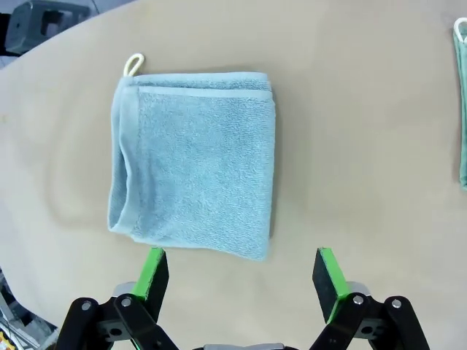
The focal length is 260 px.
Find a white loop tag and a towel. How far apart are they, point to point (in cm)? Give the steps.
White loop tag: pixel (135, 56), depth: about 26.2 cm
Towel: pixel (193, 138), depth: about 26.4 cm
Difference in the image plane: about 12.0 cm
Depth difference = 26.4 - 26.2 = 0.2 cm
Total distance = sqrt(difference in the image plane^2 + depth difference^2) = sqrt(12.0^2 + 0.2^2) = 12.0 cm
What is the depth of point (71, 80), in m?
0.293
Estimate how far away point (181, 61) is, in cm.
25.5
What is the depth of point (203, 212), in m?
0.275
